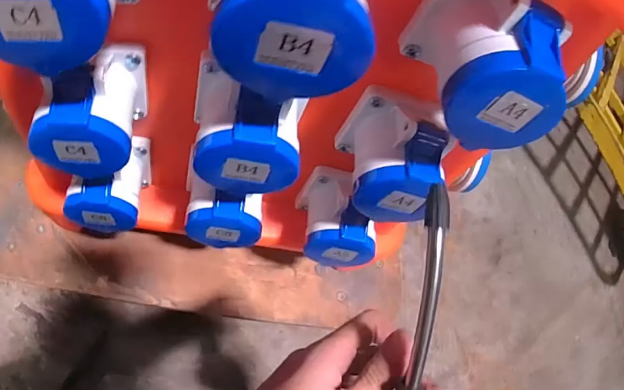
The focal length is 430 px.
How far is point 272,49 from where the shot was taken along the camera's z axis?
16.3 centimetres

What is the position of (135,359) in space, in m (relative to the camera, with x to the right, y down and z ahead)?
(-0.238, 0.233, 0.527)

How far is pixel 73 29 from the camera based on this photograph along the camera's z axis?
142 mm

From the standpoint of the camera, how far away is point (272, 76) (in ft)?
0.589

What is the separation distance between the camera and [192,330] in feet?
1.870

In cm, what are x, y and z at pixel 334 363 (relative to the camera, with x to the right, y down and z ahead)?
(1.5, 8.6, 21.1)

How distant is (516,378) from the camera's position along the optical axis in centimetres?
73.0

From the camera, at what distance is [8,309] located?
478mm

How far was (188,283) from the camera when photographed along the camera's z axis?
1.554 feet

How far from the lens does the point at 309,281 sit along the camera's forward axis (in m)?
0.523

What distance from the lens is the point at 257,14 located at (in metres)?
0.145
